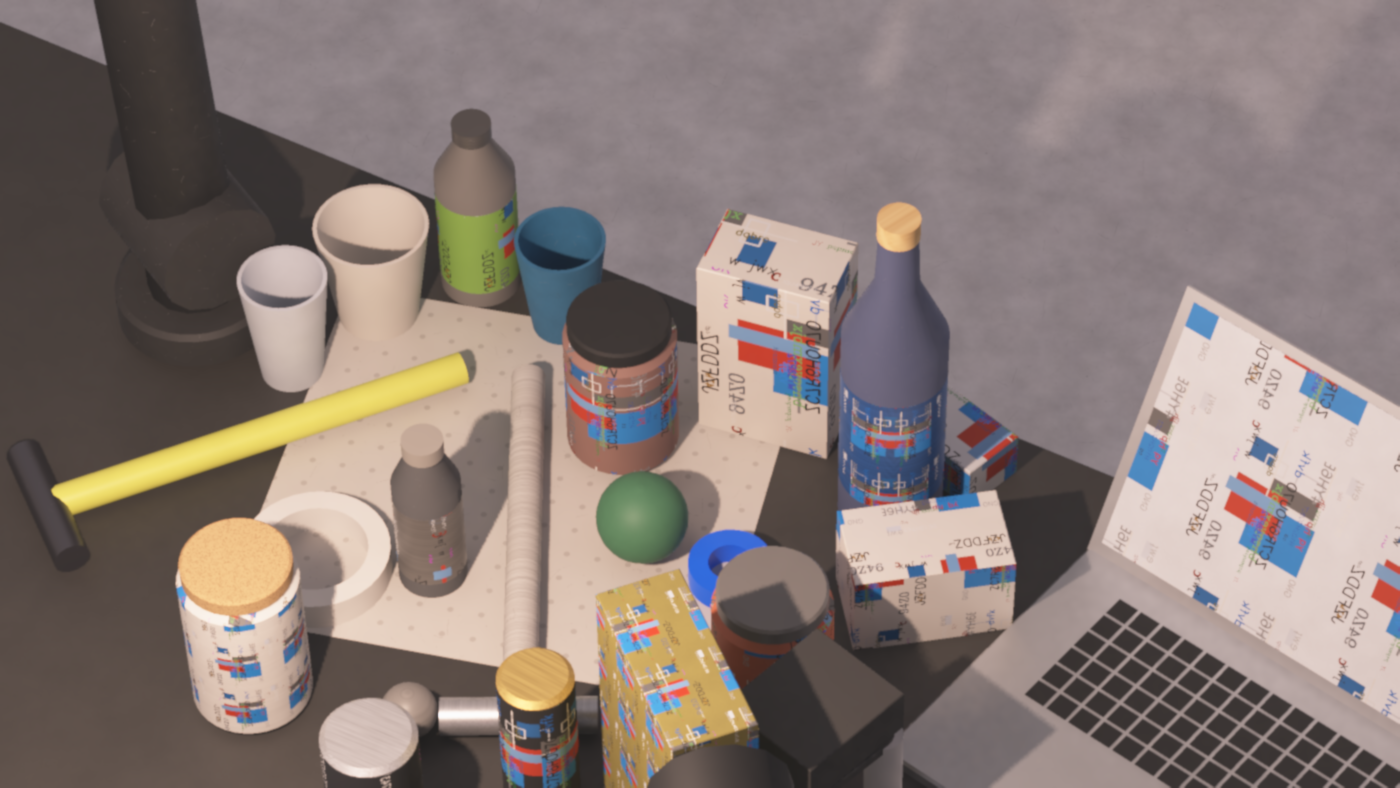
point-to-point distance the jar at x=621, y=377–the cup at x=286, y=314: 26 cm
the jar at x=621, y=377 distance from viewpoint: 317 cm
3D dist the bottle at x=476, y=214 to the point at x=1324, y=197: 161 cm
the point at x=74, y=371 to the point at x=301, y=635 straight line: 38 cm
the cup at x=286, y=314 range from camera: 324 cm
